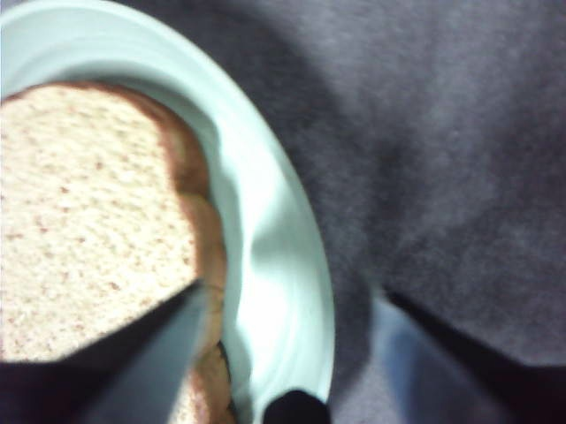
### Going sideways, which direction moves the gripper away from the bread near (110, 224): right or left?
Right

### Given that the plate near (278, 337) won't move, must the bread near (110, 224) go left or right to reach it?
Right

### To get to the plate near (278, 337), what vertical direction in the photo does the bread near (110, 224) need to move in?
Down

